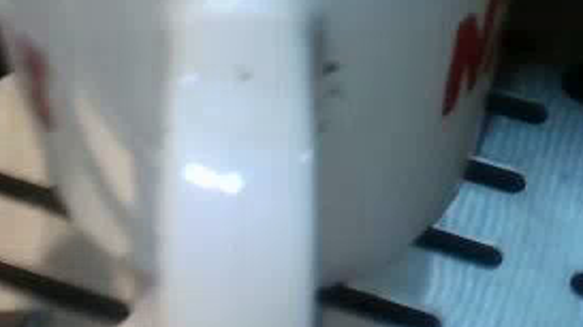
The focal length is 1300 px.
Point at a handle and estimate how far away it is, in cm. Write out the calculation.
Position in the image: (238, 187)
Edges: (161, 235), (314, 235)
Span in the image = 314 - 161 = 153 px
Actual span ≈ 1.6 cm
Distance from the camera = focal length × actual span / span in the image = 1300 × 1.6 / 153 = 13.6 cm
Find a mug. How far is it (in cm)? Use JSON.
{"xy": [253, 69], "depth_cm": 14.0}
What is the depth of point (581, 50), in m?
0.247
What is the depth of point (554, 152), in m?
0.233
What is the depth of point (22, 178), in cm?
22.6
